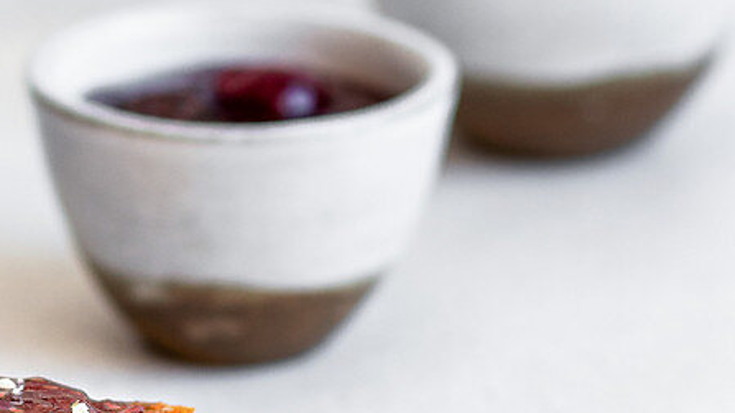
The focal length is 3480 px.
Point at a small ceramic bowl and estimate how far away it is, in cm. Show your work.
Pixel: (242, 186)
Endpoints: (58, 186), (441, 157)
Size in pixels = √((441 - 58)² + (186 - 157)²) = 384 px
Actual size ≈ 8.1 cm
Depth = focal length · actual size / size in pixels = 3480 · 8.1 / 384 = 73.4 cm
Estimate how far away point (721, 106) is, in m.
0.934
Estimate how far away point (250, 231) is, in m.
0.723
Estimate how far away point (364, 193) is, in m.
0.726
